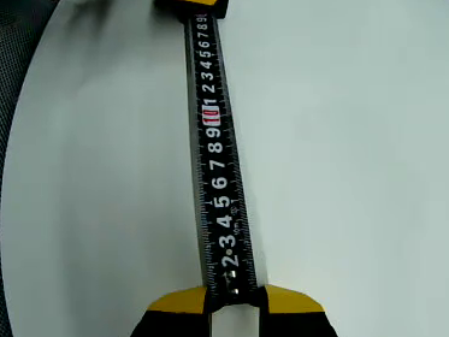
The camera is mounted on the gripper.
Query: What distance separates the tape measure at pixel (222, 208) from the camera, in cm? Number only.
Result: 11.8
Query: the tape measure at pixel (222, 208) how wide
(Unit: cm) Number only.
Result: 2.2
